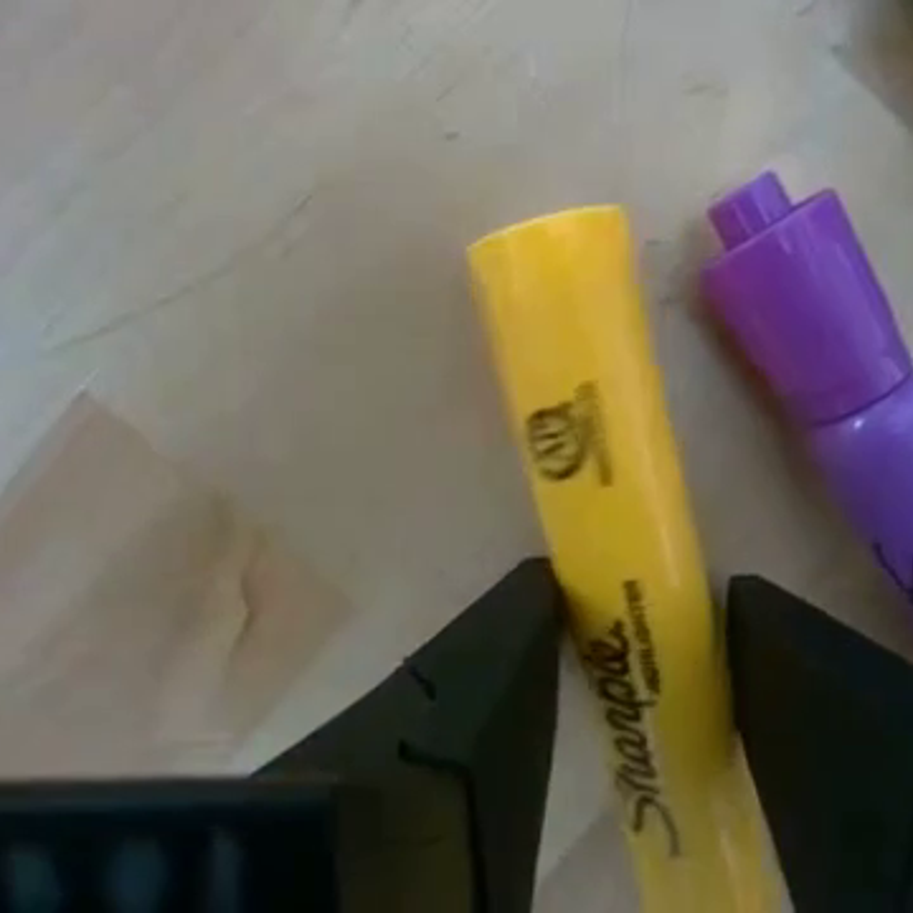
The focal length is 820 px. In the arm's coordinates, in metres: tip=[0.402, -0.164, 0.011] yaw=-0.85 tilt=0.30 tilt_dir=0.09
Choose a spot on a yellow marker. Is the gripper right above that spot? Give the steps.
Yellow marker: pixel (597, 531)
Where the gripper would land: (640, 607)
Gap right in the picture: about -0.010 m
Gap up in the picture: about 0.014 m
Picture right, in the arm's axes = (cos(yaw), sin(yaw)) = (cos(-0.85), sin(-0.85)) = (0.660, -0.751)
Picture up, in the arm's axes = (-sin(yaw), cos(yaw)) = (0.751, 0.660)
Move = gap right * picture right + gap up * picture up = -0.010 * (0.660, -0.751) + 0.014 * (0.751, 0.660) = (0.004, 0.017) m
Goal = tip + move = (0.402, -0.164) + (0.004, 0.017) = (0.406, -0.147) m
Distance to move = sqrt(0.004^2 + 0.017^2) = 0.017 m
Lined up (within 0.02 m)? 0.017 < 0.02, so yes
